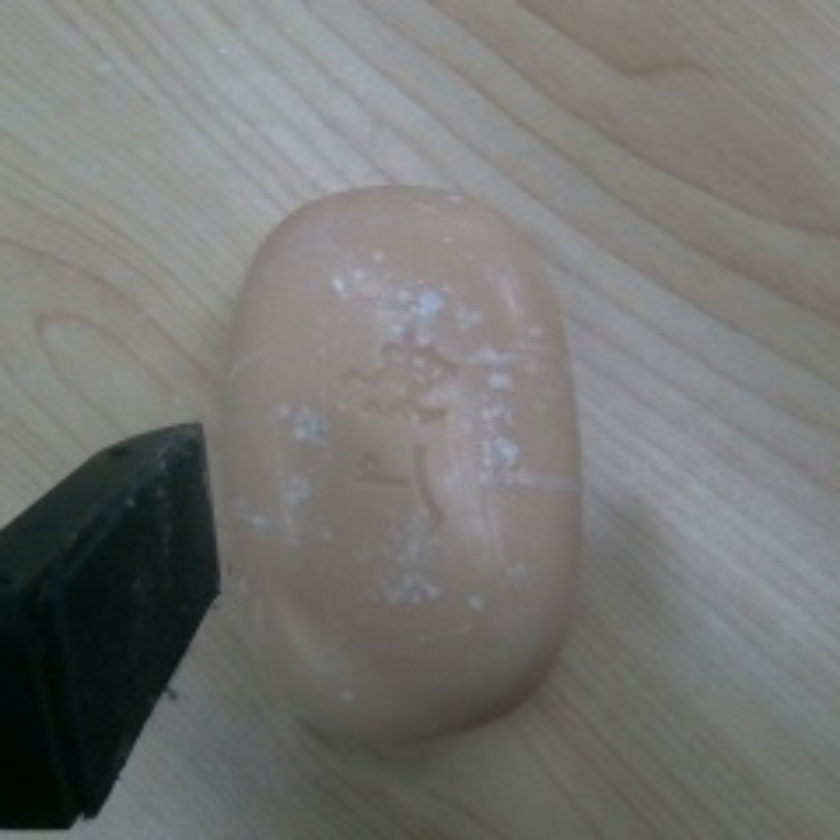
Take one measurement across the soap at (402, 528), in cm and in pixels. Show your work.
Actual size ≈ 8.7 cm
Opposite edges: (367, 191), (425, 737)
Apparent size = √((425 − 367)² + (737 − 191)²) = 549 px
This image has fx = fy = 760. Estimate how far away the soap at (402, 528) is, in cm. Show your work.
Distance = focal length × actual size ÷ apparent size = 760 × 8.7 ÷ 549 = 12.0 cm
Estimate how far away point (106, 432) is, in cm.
13.9
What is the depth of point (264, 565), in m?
0.114
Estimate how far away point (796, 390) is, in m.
0.148
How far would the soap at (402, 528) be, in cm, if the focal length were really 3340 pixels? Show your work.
Distance = focal length × actual size ÷ apparent size = 3340 × 8.7 ÷ 549 = 52.9 cm
